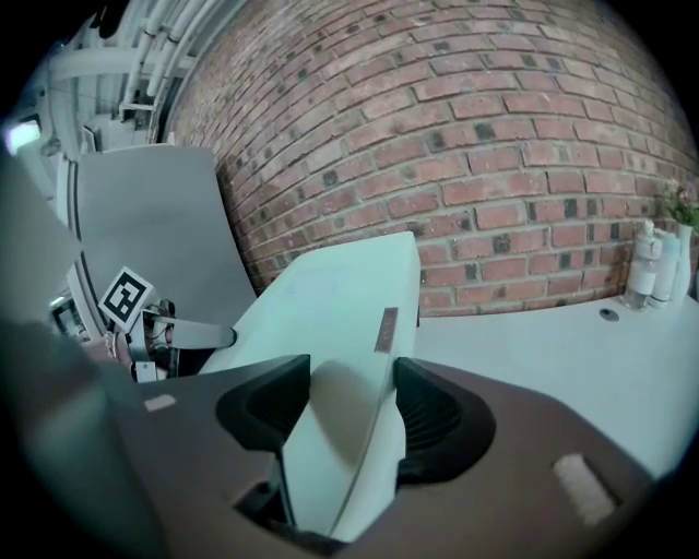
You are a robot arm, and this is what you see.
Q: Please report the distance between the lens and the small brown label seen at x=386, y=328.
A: 10.4 cm
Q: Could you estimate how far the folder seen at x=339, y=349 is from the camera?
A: 10.4 cm
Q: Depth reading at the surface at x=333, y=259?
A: 18.0 cm
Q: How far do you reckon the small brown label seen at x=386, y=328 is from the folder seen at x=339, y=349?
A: 3.4 cm
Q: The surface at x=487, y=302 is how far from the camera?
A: 32.7 cm
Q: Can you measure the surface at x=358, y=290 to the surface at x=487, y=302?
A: 37.7 cm
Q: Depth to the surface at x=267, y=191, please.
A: 46.9 cm
